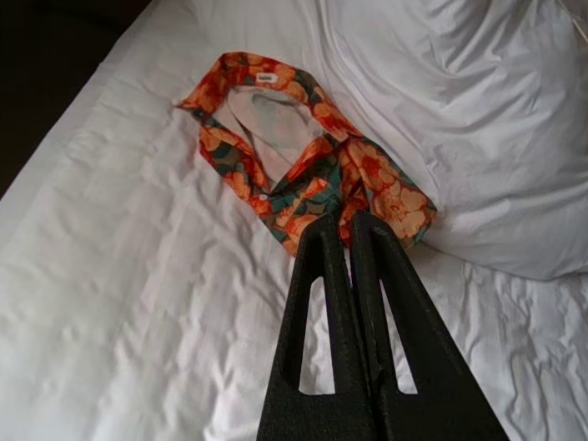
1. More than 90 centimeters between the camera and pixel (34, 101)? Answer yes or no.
Yes
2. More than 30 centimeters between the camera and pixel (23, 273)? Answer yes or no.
Yes
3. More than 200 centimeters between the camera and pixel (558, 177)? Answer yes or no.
No
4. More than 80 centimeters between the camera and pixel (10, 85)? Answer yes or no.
Yes
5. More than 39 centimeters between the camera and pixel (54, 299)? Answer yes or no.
Yes
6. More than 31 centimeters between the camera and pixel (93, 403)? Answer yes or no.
Yes
